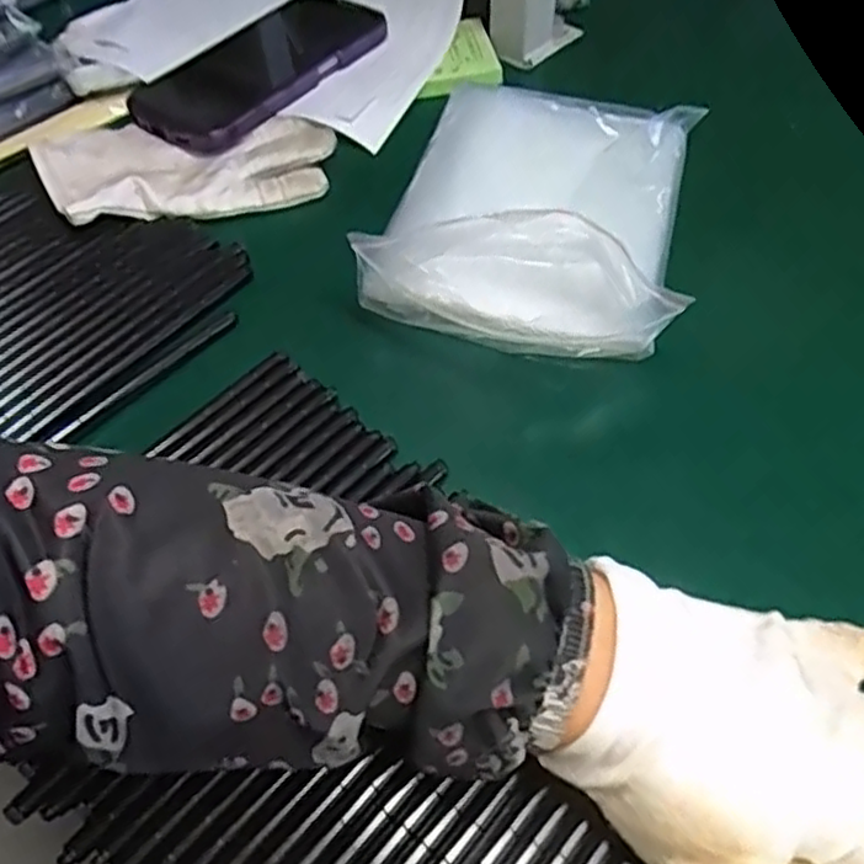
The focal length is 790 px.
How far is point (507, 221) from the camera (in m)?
0.377
